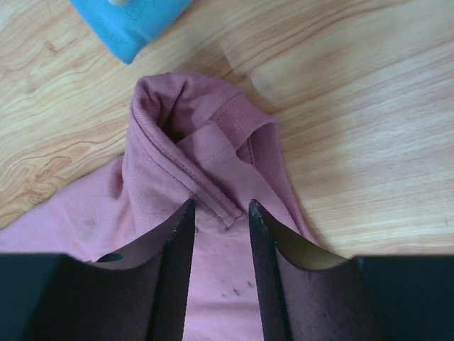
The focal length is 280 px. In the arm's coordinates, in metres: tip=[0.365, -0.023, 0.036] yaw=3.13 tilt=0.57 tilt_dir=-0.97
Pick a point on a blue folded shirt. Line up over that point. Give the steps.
Blue folded shirt: pixel (131, 21)
Where the gripper would land: (221, 206)
Gap right in the image ≈ -0.038 m
Gap up in the image ≈ 0.090 m
Image right, in the arm's axes = (cos(yaw), sin(yaw)) = (cos(3.13), sin(3.13)) = (-1.000, 0.012)
Image up, in the arm's axes = (-sin(yaw), cos(yaw)) = (-0.012, -1.000)
Move = gap right · image right + gap up · image up = -0.038 · (-1.000, 0.012) + 0.090 · (-0.012, -1.000) = (0.037, -0.090) m
Goal = tip + move = (0.365, -0.023) + (0.037, -0.090) = (0.402, -0.113) m
Length of the move = √(0.037² + (-0.090)²) = 0.097 m
Lined up to begin with (within 0.02 m)? 0.097 ≥ 0.02, so no
